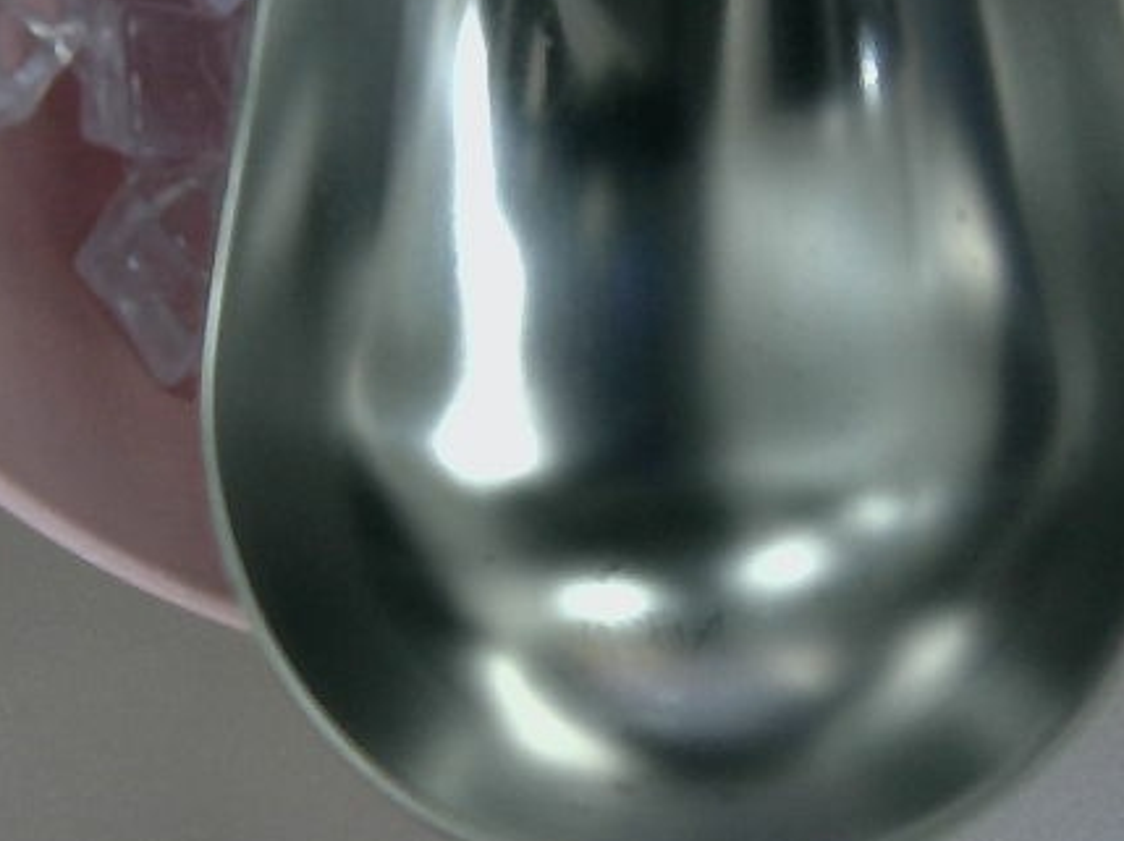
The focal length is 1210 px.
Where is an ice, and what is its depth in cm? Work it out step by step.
Location: (148, 252)
Edges: (133, 343), (154, 161)
Size in pixels = √((154 - 133)² + (343 - 161)²) = 183 px
True size ≈ 2.6 cm
Distance from the camera = focal length × true size / size in pixels = 1210 × 2.6 / 183 = 17.2 cm
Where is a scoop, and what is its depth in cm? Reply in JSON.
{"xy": [700, 370], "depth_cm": 14.6}
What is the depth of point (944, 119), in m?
0.145
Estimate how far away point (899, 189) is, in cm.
14.7
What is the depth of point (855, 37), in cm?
14.8
